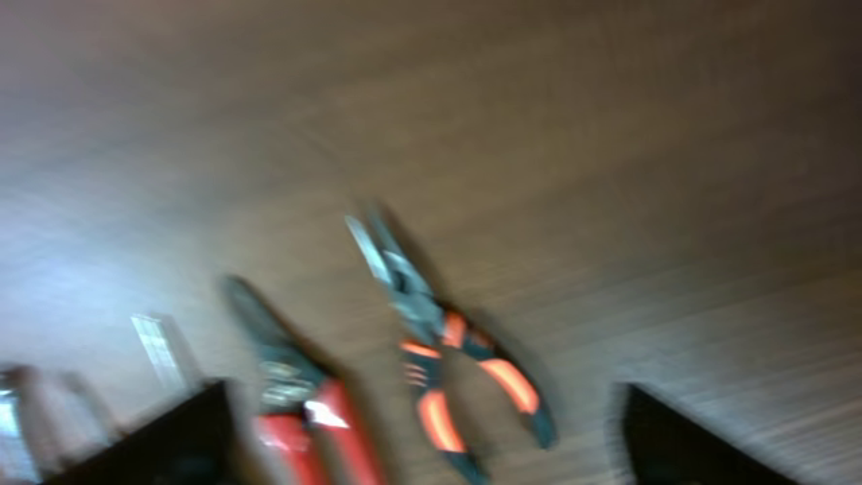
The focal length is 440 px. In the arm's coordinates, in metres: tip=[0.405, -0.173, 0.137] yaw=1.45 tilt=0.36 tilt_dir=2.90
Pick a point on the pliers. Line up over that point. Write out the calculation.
Pliers: at (438, 325)
Going straight down, the gripper lands at: (416, 289)
Offset right in the picture ≈ 0.012 m
Offset up in the picture ≈ -0.019 m
Picture right, in the arm's axes = (cos(yaw), sin(yaw)) = (cos(1.45), sin(1.45)) = (0.121, 0.993)
Picture up, in the arm's axes = (-sin(yaw), cos(yaw)) = (-0.993, 0.121)
Move = offset right * picture right + offset up * picture up = 0.012 * (0.121, 0.993) + (-0.019) * (-0.993, 0.121) = (0.020, 0.010) m
Goal = tip + move = (0.405, -0.173) + (0.020, 0.010) = (0.425, -0.163) m
Distance to move = sqrt(0.020^2 + 0.010^2) = 0.022 m
Lined up before the move (within 0.02 m)? 0.022 >= 0.02, so no
